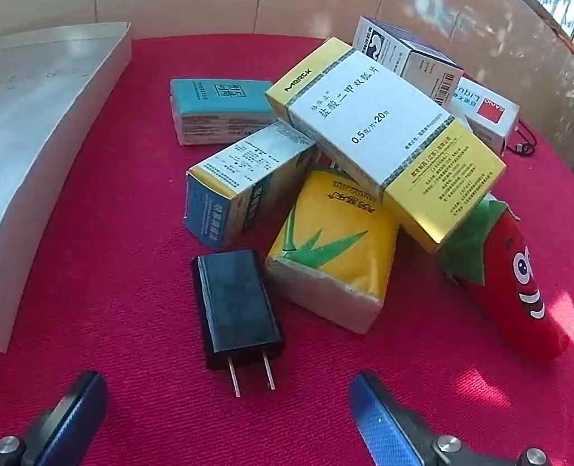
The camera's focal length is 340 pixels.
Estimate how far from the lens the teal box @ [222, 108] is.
19.5 cm

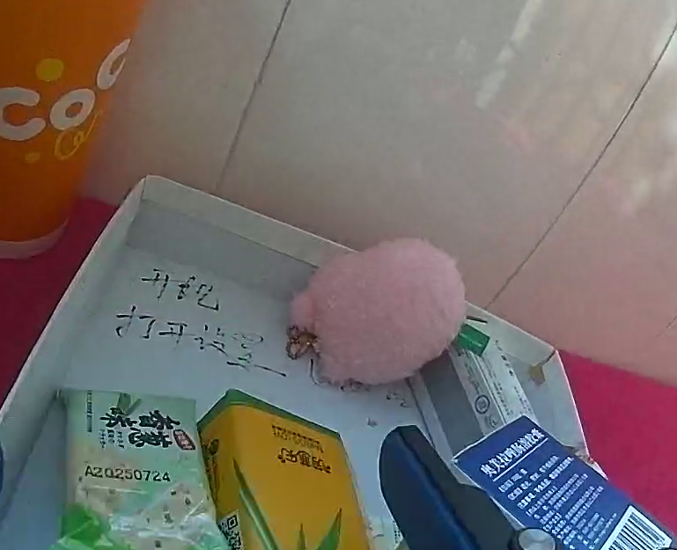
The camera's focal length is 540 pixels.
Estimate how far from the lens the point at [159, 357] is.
21.3 cm

